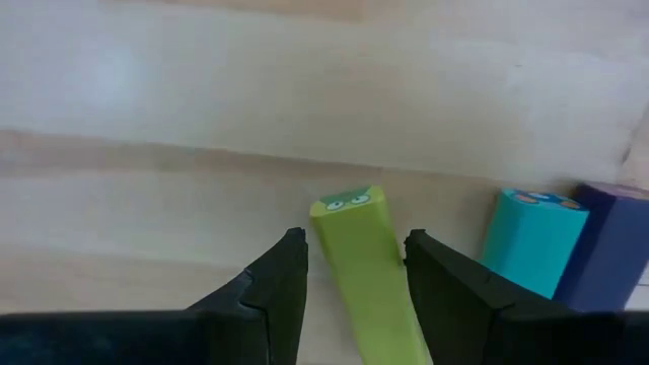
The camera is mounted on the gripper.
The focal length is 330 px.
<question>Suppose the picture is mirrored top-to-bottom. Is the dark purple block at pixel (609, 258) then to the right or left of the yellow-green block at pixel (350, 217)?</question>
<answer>right</answer>
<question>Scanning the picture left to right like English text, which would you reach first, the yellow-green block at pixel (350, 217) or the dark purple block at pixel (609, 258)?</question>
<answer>the yellow-green block</answer>
